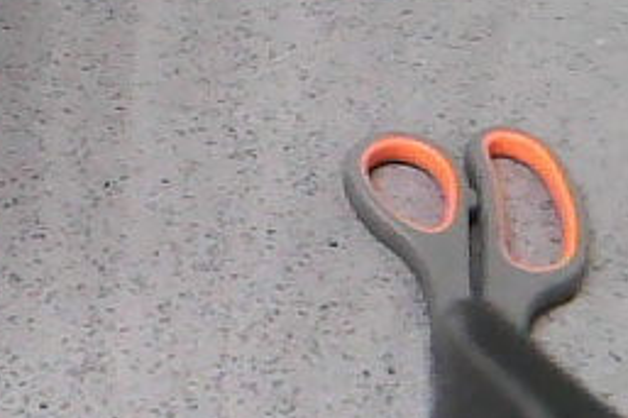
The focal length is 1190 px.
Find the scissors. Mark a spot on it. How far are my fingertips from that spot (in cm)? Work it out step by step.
Where the fingertips would meet: pixel (175, 380), depth ≈ 11.7 cm
Scissors: pixel (460, 253), depth ≈ 36.8 cm
Forward = object depth - fingertip depth = 36.8 - 11.7 = 25.1 cm
Right of the fingertips ≈ 8.9 cm
Down from the fingertips ≈ 2.9 cm
Total distance = sqrt(forward^2 + right^2 + down^2) = sqrt(25.1^2 + 8.9^2 + 2.9^2) = 26.8 cm
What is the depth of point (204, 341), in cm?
34.9
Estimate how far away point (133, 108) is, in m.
0.424
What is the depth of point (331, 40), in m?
0.463
